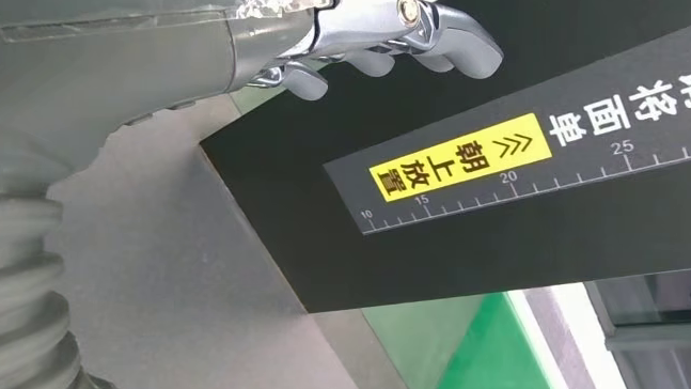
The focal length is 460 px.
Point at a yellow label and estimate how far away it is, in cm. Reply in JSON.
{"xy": [504, 146], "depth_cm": 18.1}
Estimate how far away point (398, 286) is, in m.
0.247
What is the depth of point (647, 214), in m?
0.165
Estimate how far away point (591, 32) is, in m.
0.149
